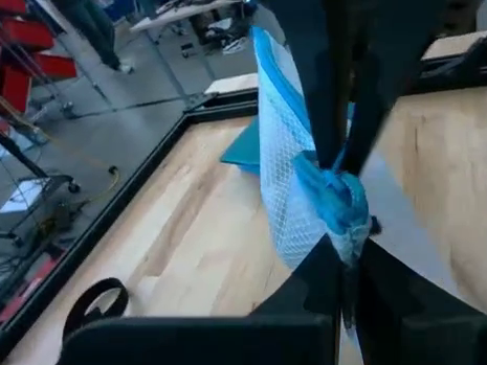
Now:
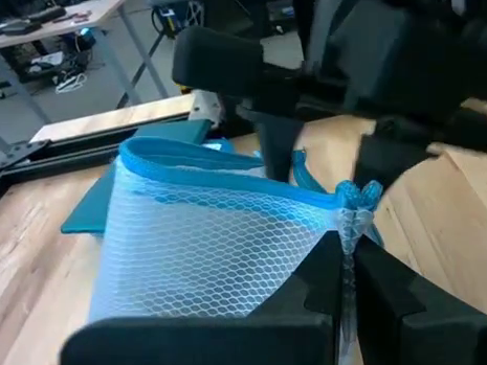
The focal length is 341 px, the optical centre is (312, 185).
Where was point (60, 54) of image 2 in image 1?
[229, 20]
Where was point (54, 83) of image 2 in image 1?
[222, 45]
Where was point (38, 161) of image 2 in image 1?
[209, 108]
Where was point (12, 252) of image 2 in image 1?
[188, 172]
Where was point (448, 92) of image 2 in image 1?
moved
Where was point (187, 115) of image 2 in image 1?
hidden
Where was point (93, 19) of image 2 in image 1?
out of view
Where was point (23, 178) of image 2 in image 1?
[199, 120]
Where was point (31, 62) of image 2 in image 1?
[208, 27]
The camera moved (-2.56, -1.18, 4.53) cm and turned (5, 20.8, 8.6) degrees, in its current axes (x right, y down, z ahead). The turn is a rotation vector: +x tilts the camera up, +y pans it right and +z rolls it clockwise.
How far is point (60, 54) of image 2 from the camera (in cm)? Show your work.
Match in image 1: (229, 20)
Lens distortion: small
Without the rotation = (229, 20) rotated by (-5, -20.8, -8.6) degrees = (58, 55)
Shift in x = 58 − 60 = -2 px, too small to triangulate
Estimated depth ≈ 385.5 cm
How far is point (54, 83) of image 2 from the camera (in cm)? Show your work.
Match in image 1: (222, 45)
Lens distortion: small
Without the rotation = (222, 45) rotated by (-5, -20.8, -8.6) degrees = (51, 83)
Shift in x = 51 − 54 = -3 px, too small to triangulate
Estimated depth ≈ 365.5 cm
